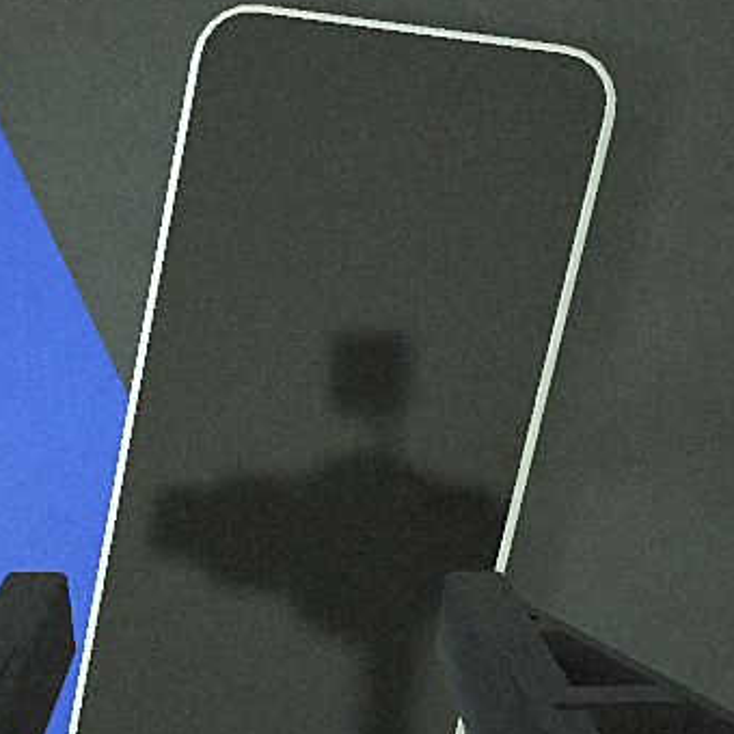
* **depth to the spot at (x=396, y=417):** 115 millimeters.
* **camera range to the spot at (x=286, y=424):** 115 millimeters.
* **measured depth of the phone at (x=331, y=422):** 115 millimeters.
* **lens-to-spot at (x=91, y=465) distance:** 124 millimeters.
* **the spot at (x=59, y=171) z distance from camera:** 124 millimeters.
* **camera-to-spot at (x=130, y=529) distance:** 115 millimeters.
